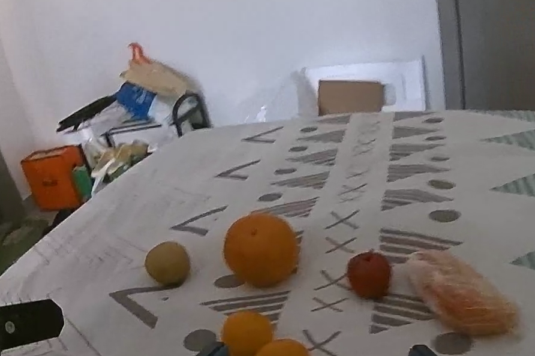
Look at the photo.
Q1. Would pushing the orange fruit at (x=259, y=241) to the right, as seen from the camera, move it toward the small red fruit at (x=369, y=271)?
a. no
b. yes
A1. b. yes

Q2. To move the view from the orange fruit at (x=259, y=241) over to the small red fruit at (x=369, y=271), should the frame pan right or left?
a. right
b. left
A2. a. right

